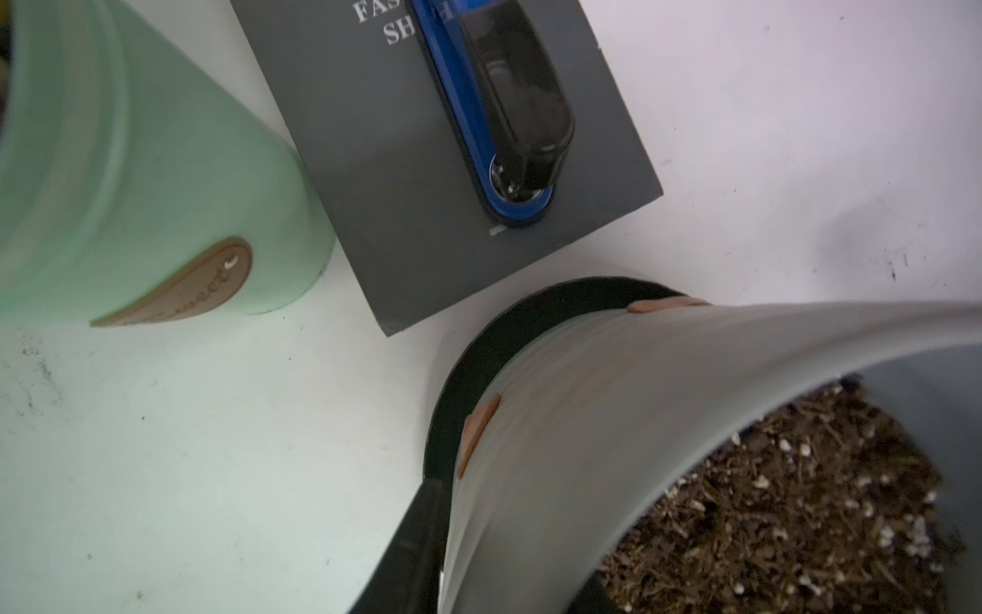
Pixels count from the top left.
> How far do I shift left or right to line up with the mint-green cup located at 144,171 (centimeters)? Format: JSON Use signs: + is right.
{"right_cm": -8.9}
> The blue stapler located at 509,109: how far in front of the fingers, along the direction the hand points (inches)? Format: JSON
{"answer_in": 3.3}
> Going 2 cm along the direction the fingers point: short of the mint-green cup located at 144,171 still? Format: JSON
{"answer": true}
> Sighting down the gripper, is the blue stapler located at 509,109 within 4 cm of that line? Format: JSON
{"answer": false}
